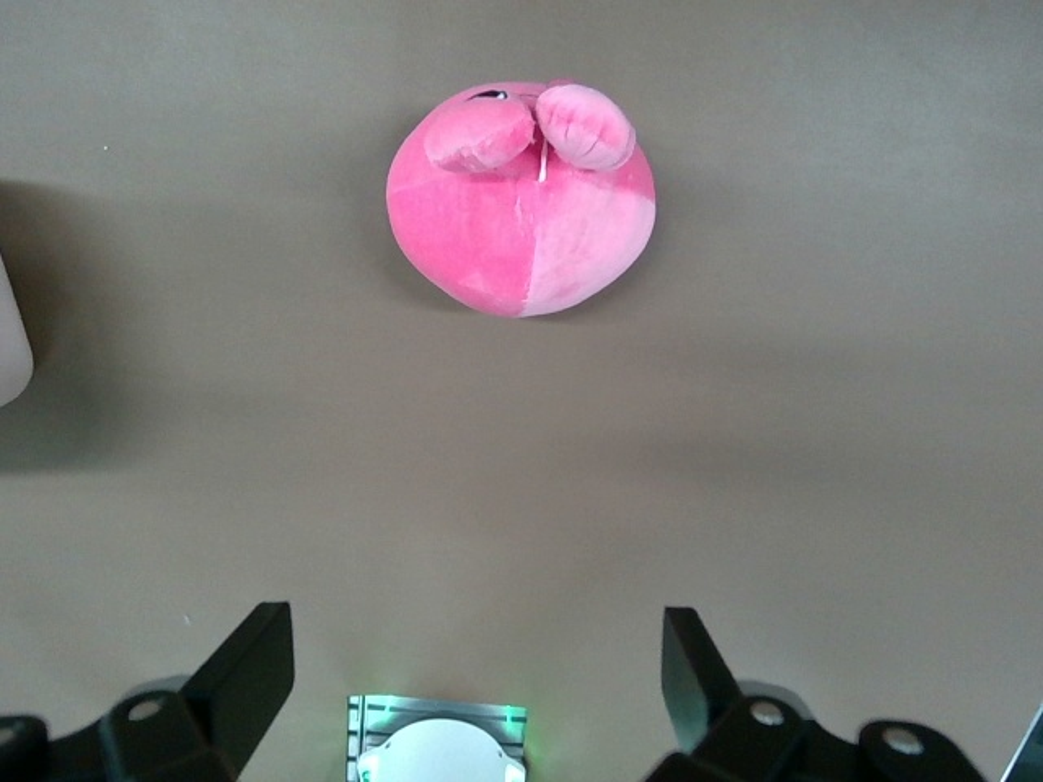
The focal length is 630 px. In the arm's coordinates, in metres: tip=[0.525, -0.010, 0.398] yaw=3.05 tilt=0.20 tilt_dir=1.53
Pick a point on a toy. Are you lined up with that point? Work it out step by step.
Toy: pixel (523, 188)
Spot straight below the gripper: (502, 320)
Offset right in the picture ≈ 0.017 m
Offset up in the picture ≈ 0.108 m
Picture right, in the arm's axes = (cos(yaw), sin(yaw)) = (cos(3.05), sin(3.05)) = (-0.996, 0.091)
Picture up, in the arm's axes = (-sin(yaw), cos(yaw)) = (-0.091, -0.996)
Move = offset right * picture right + offset up * picture up = 0.017 * (-0.996, 0.091) + 0.108 * (-0.091, -0.996) = (-0.027, -0.106) m
Target = tip + move = (0.525, -0.010) + (-0.027, -0.106) = (0.498, -0.116) m
Distance to move = sqrt((-0.027)^2 + (-0.106)^2) = 0.109 m
Lined up (within 0.02 m)? 0.109 >= 0.02, so no
